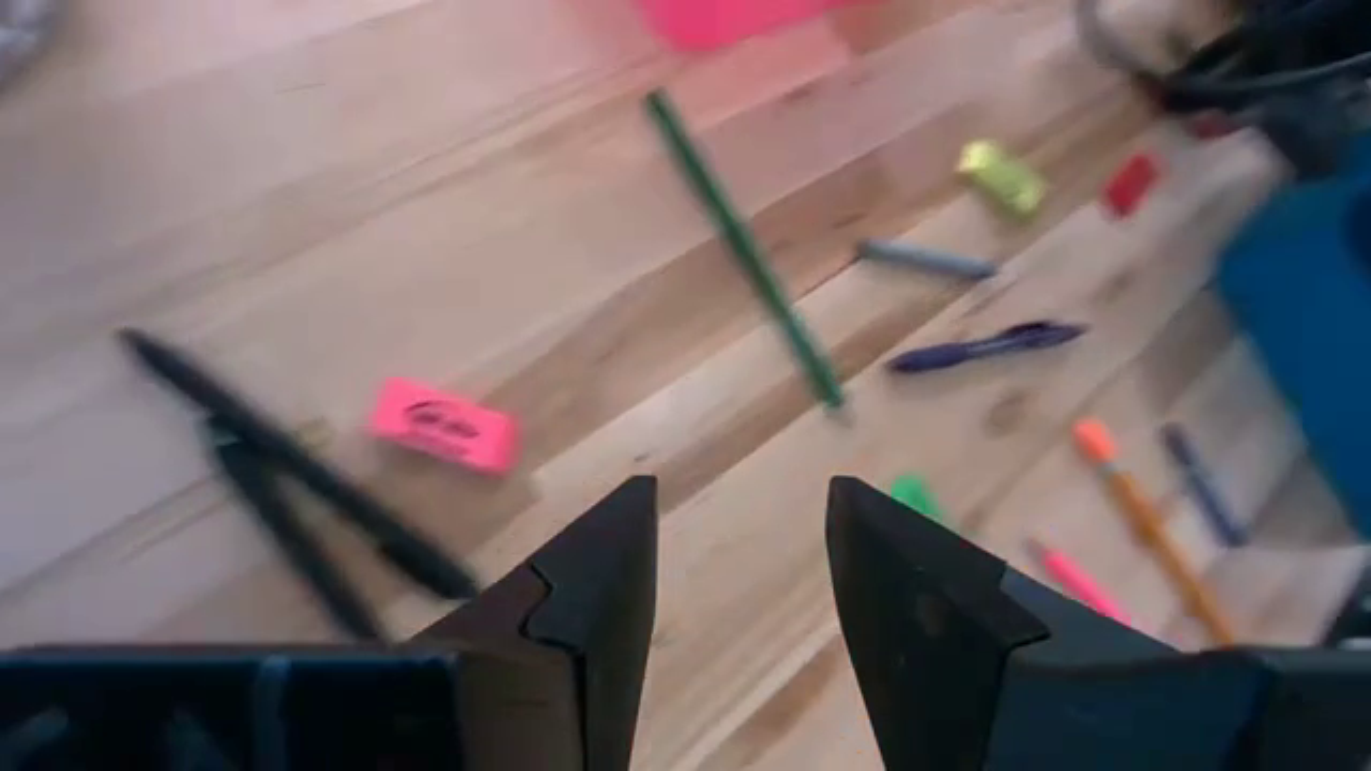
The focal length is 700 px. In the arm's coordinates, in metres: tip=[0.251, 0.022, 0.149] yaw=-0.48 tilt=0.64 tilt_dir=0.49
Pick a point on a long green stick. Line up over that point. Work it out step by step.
Long green stick: pixel (731, 225)
Spot straight below the gripper: (545, 512)
Error right in the picture ~ 0.078 m
Error up in the picture ~ 0.127 m
Picture right, in the arm's axes = (cos(yaw), sin(yaw)) = (cos(-0.48), sin(-0.48)) = (0.887, -0.462)
Picture up, in the arm's axes = (-sin(yaw), cos(yaw)) = (0.462, 0.887)
Move = error right * picture right + error up * picture up = 0.078 * (0.887, -0.462) + 0.127 * (0.462, 0.887) = (0.128, 0.077) m
Goal = tip + move = (0.251, 0.022) + (0.128, 0.077) = (0.379, 0.099) m
Length of the move = sqrt(0.128**2 + 0.077**2) = 0.149 m
Lined up before the move (within 0.02 m)? 0.149 >= 0.02, so no
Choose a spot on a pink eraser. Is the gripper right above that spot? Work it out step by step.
Pink eraser: pixel (425, 418)
Spot straight below the gripper: (545, 512)
Error right in the picture ~ -0.045 m
Error up in the picture ~ 0.033 m
Picture right, in the arm's axes = (cos(yaw), sin(yaw)) = (cos(-0.48), sin(-0.48)) = (0.887, -0.462)
Picture up, in the arm's axes = (-sin(yaw), cos(yaw)) = (0.462, 0.887)
Move = error right * picture right + error up * picture up = -0.045 * (0.887, -0.462) + 0.033 * (0.462, 0.887) = (-0.025, 0.050) m
Goal = tip + move = (0.251, 0.022) + (-0.025, 0.050) = (0.226, 0.072) m
Length of the move = sqrt((-0.025)**2 + 0.050**2) = 0.056 m
Lined up (within 0.02 m)? 0.056 >= 0.02, so no
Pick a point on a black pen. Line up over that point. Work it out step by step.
Black pen: pixel (420, 560)
Spot straight below the gripper: (545, 512)
Error right in the picture ~ -0.044 m
Error up in the picture ~ -0.017 m
Picture right, in the arm's axes = (cos(yaw), sin(yaw)) = (cos(-0.48), sin(-0.48)) = (0.887, -0.462)
Picture up, in the arm's axes = (-sin(yaw), cos(yaw)) = (0.462, 0.887)
Move = error right * picture right + error up * picture up = -0.044 * (0.887, -0.462) + (-0.017) * (0.462, 0.887) = (-0.047, 0.005) m
Goal = tip + move = (0.251, 0.022) + (-0.047, 0.005) = (0.204, 0.027) m
Length of the move = sqrt((-0.047)**2 + 0.005**2) = 0.047 m
Lined up before the move (within 0.02 m)? 0.047 >= 0.02, so no
